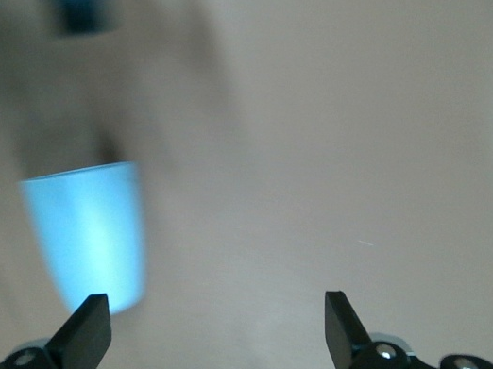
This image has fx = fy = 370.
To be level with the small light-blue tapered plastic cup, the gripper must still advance 10.6 centimeters.
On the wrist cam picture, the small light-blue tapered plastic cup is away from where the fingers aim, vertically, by 1.5 centimeters up.
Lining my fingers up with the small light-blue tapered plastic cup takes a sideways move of 10.3 centimeters to the left.
